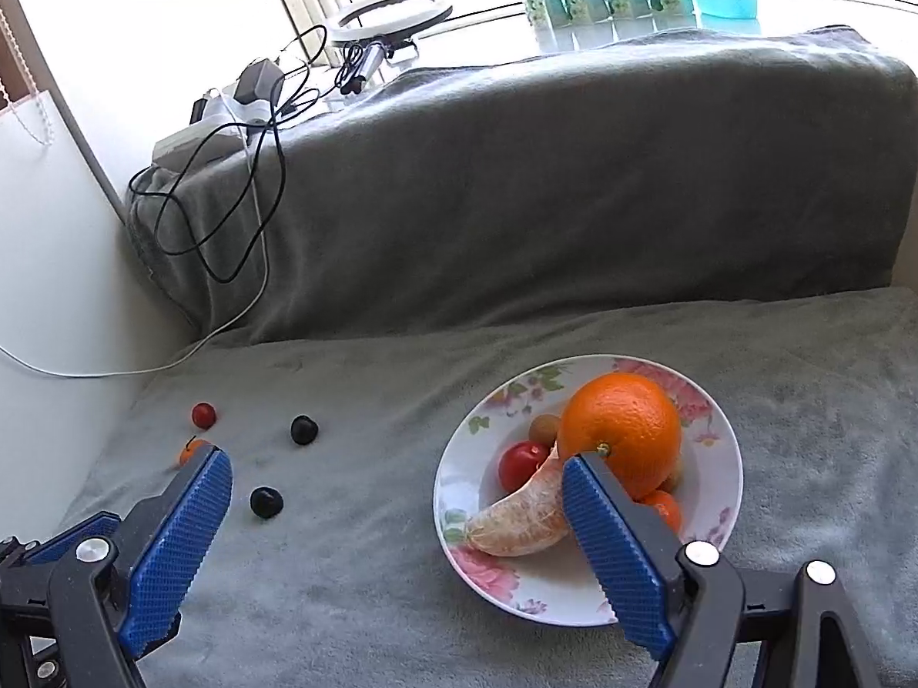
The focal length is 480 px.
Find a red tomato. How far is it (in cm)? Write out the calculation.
Position in the image: (520, 460)
Endpoints: (500, 484), (536, 442)
Size in the image = sqrt((536 - 500)^2 + (484 - 442)^2) = 55 px
Actual size: about 3.2 cm
Depth = focal length * actual size / size in the image = 480 * 3.2 / 55 = 27.9 cm
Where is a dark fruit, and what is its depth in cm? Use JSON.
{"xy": [306, 429], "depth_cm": 38.0}
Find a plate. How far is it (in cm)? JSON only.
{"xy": [550, 586], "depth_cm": 21.0}
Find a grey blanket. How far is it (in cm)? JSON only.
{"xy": [336, 686], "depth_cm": 21.2}
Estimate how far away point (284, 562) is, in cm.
29.8
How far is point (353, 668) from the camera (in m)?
0.219
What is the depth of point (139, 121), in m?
0.531
